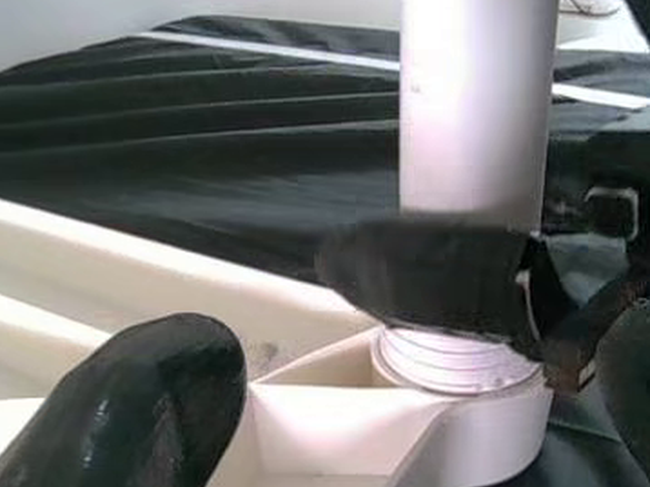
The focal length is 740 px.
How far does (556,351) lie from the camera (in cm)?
15.3

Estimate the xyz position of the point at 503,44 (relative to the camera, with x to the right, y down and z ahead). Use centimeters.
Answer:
(3.8, -4.1, 15.7)

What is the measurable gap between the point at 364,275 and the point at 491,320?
1.35 inches

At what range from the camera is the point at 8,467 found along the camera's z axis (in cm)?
6.4

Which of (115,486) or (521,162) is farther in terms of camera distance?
(521,162)

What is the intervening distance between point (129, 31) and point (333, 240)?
814 mm

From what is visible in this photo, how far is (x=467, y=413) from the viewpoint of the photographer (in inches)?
7.51

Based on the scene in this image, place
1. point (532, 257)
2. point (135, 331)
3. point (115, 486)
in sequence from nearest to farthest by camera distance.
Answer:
point (115, 486) → point (135, 331) → point (532, 257)

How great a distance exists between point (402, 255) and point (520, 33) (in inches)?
2.10

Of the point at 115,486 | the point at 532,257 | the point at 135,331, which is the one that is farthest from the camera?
the point at 532,257

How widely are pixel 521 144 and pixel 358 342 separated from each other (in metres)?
0.075

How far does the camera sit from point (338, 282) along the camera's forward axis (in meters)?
0.187

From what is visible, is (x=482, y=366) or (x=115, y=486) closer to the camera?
(x=115, y=486)

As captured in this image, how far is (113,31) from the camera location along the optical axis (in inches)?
36.08

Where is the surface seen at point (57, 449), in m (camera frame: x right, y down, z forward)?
(-0.023, 0.018, 0.064)

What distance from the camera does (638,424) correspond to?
3.38 inches

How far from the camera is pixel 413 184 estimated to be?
0.175 m

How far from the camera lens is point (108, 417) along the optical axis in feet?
0.224

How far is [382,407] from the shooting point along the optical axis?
0.610ft

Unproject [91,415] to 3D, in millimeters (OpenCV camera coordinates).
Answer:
(-21, 16, 68)

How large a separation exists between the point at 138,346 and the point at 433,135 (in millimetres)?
103

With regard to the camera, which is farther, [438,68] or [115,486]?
[438,68]
